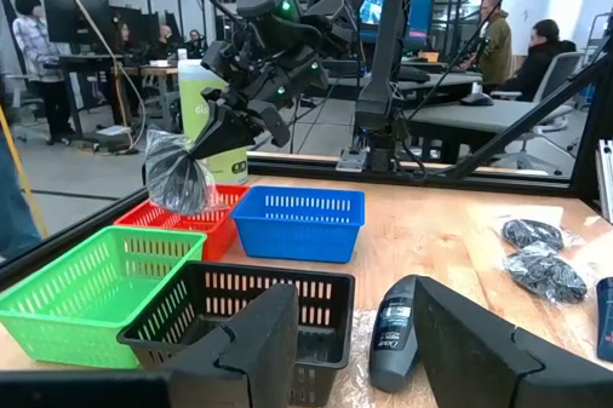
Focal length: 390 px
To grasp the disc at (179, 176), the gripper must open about 7.3 cm.
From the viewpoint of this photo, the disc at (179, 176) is 45.1 cm away.
